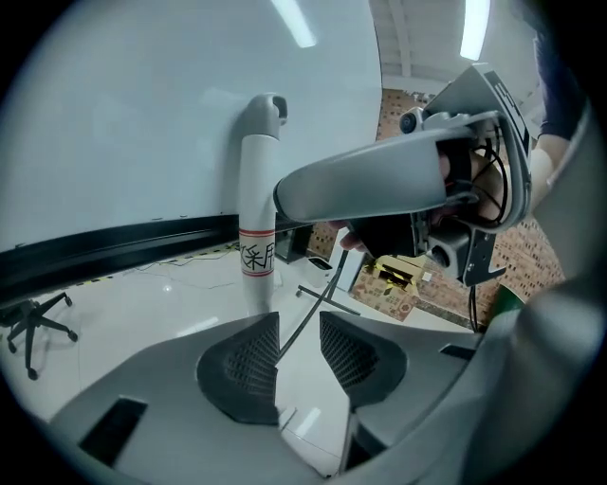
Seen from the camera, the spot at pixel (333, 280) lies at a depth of 1.06 m.
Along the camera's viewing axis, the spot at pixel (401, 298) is 1.05 m out.
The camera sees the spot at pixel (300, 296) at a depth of 1.20 m.
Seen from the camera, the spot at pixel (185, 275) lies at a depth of 1.07 m.
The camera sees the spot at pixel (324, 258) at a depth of 1.89 m.
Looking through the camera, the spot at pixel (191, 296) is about 0.89 m away.
